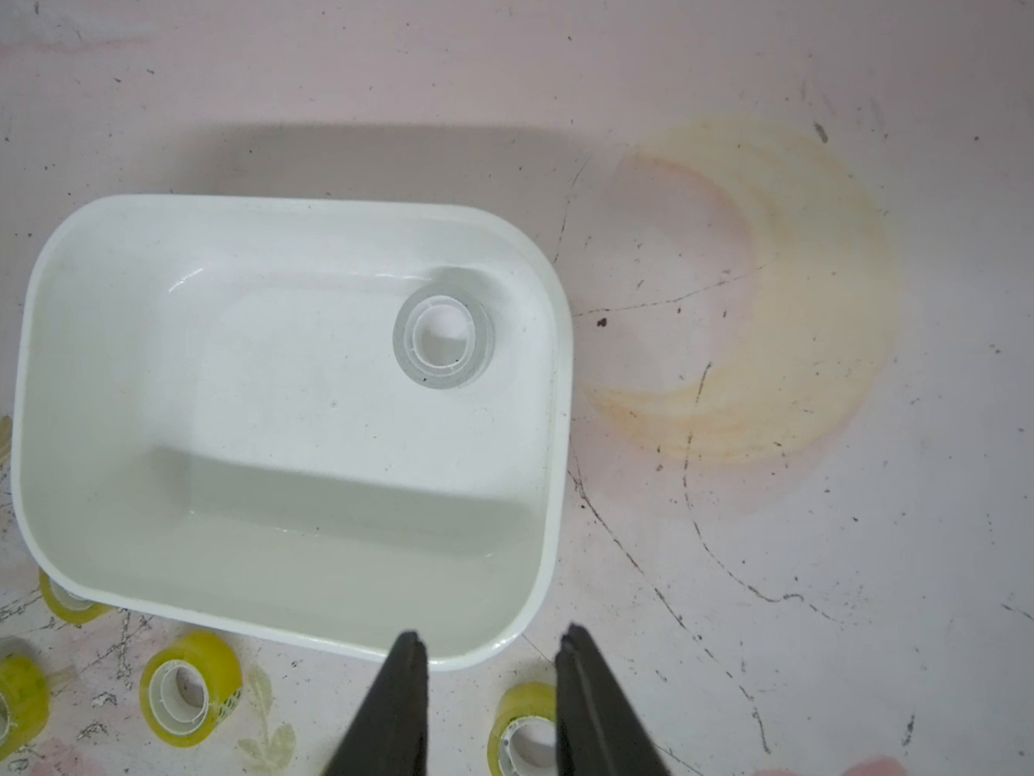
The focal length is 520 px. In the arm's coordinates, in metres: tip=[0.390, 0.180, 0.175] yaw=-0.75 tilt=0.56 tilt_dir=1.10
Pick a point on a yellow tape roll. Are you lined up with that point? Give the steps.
Yellow tape roll: at (194, 675)
Where the gripper would land: (534, 531)
Error right in the image ≈ -0.196 m
Error up in the image ≈ -0.099 m
Image right, in the arm's axes = (cos(yaw), sin(yaw)) = (cos(-0.75), sin(-0.75)) = (0.732, -0.682)
Image up, in the arm's axes = (-sin(yaw), cos(yaw)) = (0.682, 0.732)
Move = error right × image right + error up × image up = -0.196 × (0.732, -0.682) + (-0.099) × (0.682, 0.732) = (-0.211, 0.061) m
Goal = tip + move = (0.390, 0.180) + (-0.211, 0.061) = (0.179, 0.241) m
Length of the move = √((-0.211)² + 0.061²) = 0.220 m
Lined up (within 0.02 m)? 0.220 ≥ 0.02, so no
